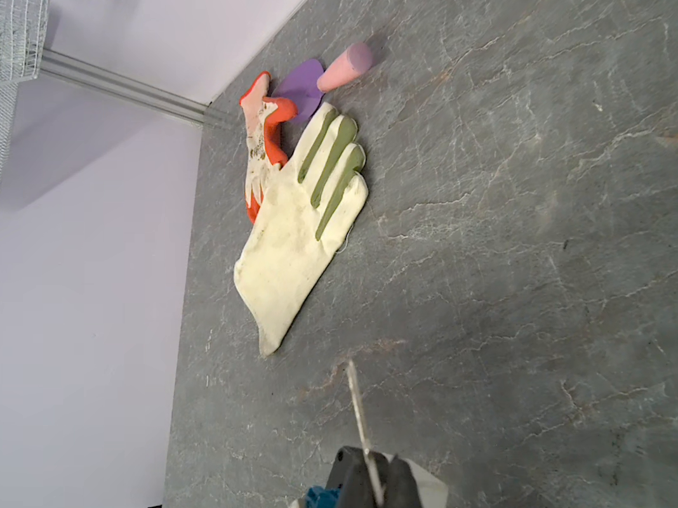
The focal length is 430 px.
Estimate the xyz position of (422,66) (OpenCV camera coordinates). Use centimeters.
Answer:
(7.3, -15.0, 35.6)

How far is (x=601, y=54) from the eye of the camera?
9.12 inches

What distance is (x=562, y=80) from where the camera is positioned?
0.249 meters

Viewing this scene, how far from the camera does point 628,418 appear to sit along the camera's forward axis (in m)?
0.200

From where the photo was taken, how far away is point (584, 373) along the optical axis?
8.65 inches

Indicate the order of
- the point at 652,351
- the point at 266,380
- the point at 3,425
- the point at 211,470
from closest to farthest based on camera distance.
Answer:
the point at 652,351
the point at 266,380
the point at 211,470
the point at 3,425

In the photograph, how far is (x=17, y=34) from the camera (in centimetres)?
60.8

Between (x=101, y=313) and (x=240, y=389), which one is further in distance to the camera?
(x=101, y=313)

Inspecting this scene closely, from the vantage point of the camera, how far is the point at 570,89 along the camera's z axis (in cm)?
24.5

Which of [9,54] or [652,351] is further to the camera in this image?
[9,54]

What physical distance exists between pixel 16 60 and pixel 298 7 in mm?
400

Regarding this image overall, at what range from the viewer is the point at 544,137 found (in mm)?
255

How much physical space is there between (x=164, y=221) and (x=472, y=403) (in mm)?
749

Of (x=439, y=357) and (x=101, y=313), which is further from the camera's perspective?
(x=101, y=313)

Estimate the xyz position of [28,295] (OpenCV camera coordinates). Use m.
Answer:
(-0.504, 0.062, 0.751)

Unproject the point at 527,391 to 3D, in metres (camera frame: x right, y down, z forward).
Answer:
(0.112, 0.076, 0.245)

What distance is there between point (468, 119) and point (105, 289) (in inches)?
28.69

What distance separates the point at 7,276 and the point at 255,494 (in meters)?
0.545

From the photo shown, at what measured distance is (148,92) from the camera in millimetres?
872

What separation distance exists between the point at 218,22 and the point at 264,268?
39.8 cm

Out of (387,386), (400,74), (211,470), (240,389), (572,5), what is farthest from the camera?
(211,470)

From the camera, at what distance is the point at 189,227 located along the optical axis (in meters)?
0.900

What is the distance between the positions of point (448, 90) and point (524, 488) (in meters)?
0.263
